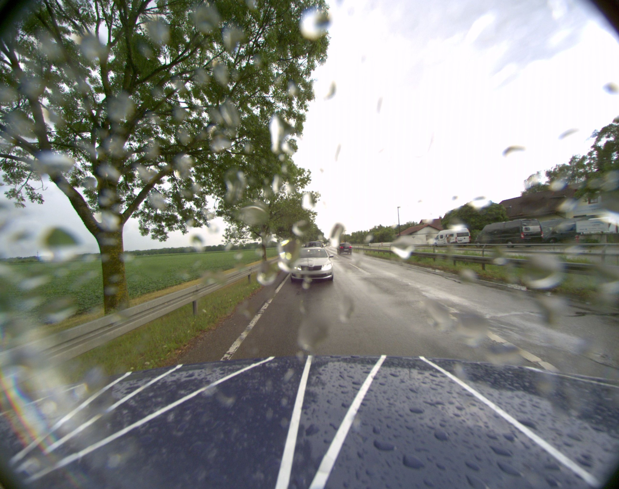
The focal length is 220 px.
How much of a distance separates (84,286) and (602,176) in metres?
40.9

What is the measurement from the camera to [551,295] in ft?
20.1

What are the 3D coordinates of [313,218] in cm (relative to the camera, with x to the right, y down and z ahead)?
(42, -390, 2945)

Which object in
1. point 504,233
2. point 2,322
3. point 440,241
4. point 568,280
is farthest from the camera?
point 440,241

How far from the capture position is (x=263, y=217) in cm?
2441

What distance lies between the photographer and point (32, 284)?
902 inches

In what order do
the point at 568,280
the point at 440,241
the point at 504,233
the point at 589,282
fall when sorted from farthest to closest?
the point at 440,241
the point at 504,233
the point at 568,280
the point at 589,282

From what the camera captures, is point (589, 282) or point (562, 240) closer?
point (589, 282)

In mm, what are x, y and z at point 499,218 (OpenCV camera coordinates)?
(27101, -4067, 31232)

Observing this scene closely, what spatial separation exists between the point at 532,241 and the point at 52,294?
40.3m

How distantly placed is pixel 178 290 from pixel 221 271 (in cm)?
1243

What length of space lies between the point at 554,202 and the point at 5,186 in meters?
50.5

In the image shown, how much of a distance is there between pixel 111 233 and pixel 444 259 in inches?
567

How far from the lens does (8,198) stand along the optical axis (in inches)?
325

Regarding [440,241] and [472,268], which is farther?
[440,241]

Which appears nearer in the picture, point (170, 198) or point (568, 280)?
point (568, 280)

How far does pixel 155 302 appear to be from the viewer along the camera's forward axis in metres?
11.3

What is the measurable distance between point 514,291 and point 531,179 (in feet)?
224

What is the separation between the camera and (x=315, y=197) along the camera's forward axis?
89.1 feet

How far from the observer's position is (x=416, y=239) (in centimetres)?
4881

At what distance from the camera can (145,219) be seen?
35.2ft

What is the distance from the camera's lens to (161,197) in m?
11.0

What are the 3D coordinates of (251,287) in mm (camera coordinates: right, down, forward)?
(-2224, 1540, 8189)
